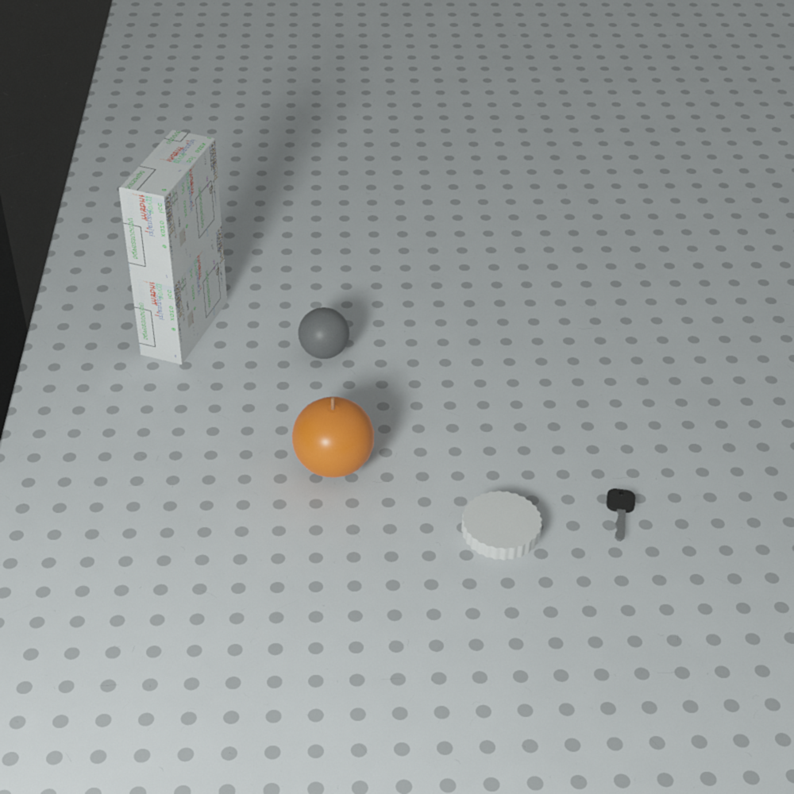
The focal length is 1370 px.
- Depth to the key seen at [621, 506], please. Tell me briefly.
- That's 101.8 cm.
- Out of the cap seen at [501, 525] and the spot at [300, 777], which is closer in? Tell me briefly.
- The spot at [300, 777] sits closer.
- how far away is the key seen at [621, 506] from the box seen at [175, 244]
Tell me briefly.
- About 39.7 cm.
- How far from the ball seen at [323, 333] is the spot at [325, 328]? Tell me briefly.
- I'd say 0.4 cm.
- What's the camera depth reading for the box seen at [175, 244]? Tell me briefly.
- About 106.6 cm from the camera.
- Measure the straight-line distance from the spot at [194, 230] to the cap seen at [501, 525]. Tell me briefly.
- roughly 34.5 cm
